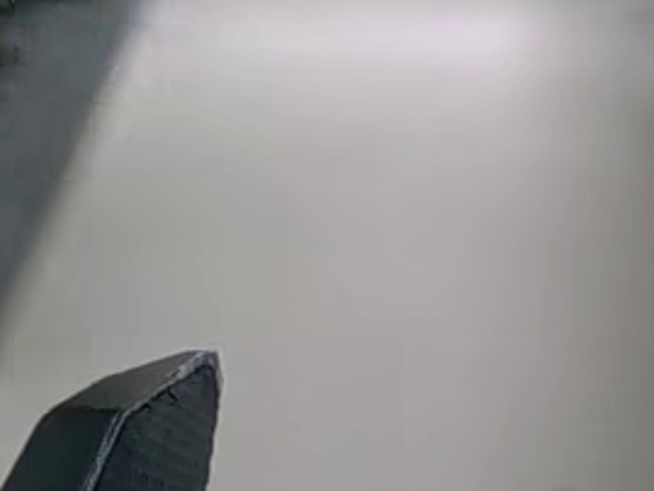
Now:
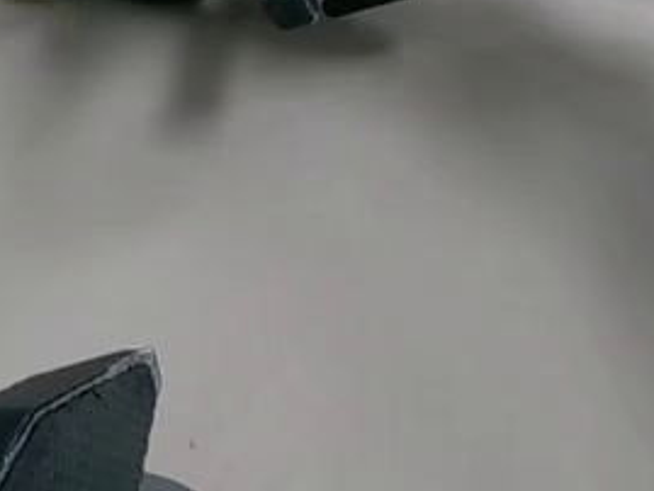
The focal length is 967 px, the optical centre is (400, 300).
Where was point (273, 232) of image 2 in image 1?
out of view
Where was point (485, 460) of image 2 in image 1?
out of view
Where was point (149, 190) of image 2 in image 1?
out of view
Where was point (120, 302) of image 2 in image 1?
out of view
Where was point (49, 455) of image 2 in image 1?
on the gripper
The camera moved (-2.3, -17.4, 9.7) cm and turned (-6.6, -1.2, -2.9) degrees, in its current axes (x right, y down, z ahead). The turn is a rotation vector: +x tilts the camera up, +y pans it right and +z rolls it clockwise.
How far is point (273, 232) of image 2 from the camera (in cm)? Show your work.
Match in image 1: out of view, so can't triangulate
Depth ≈ 23.8 cm
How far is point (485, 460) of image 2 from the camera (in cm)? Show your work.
Match in image 1: out of view, so can't triangulate
Depth ≈ 19.8 cm
